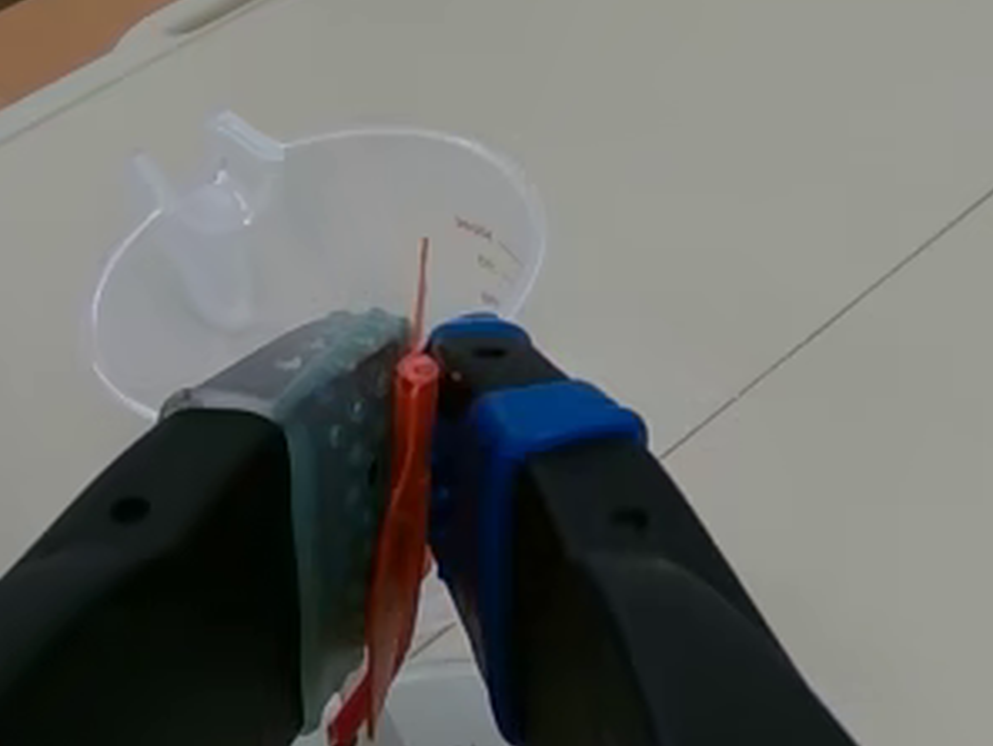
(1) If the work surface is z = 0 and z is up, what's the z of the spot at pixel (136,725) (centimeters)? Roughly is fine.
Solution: 20 centimetres
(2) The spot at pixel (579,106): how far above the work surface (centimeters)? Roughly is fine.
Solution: 0 centimetres
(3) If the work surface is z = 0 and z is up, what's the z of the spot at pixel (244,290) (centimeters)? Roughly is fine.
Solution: 6 centimetres
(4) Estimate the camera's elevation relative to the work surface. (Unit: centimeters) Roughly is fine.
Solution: 27 centimetres
